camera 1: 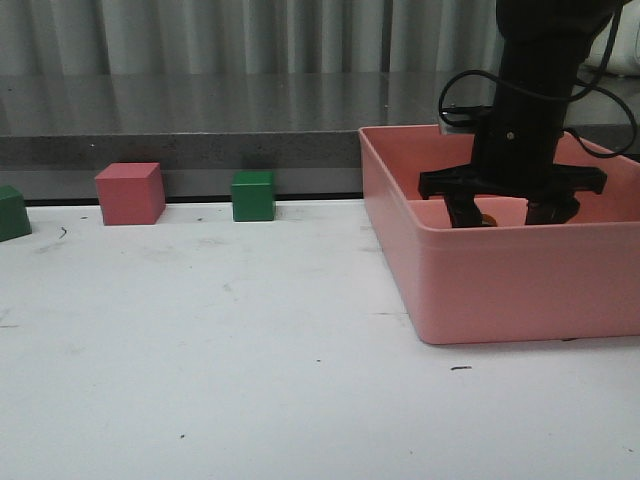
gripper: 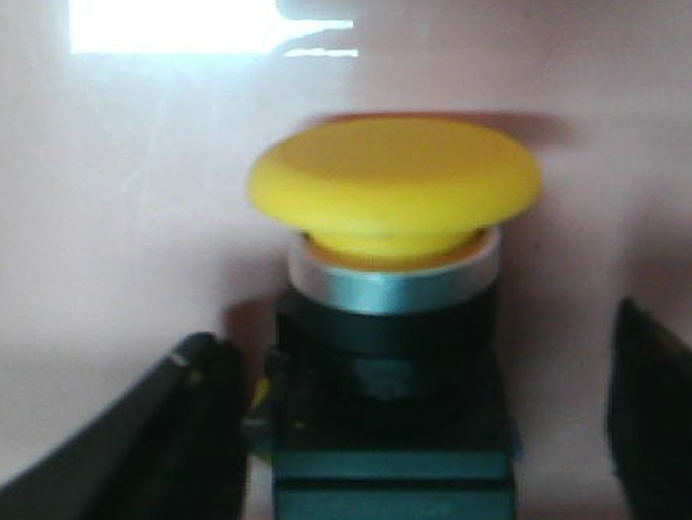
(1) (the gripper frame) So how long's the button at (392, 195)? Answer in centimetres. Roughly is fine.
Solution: approximately 4 cm
